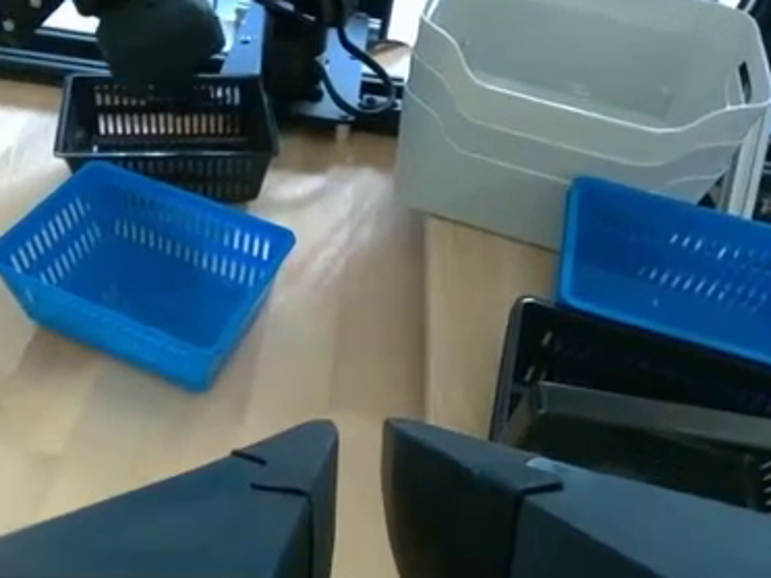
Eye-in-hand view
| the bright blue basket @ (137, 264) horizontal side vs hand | Left. |
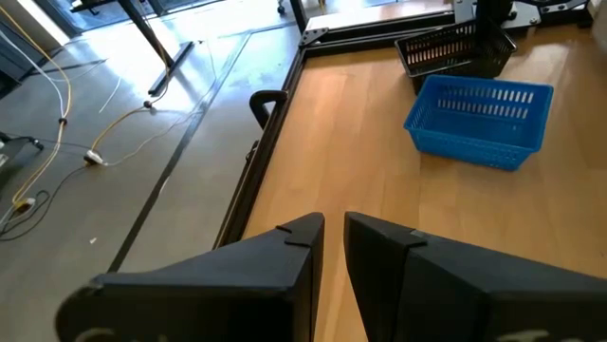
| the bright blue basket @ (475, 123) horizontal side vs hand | Right. |
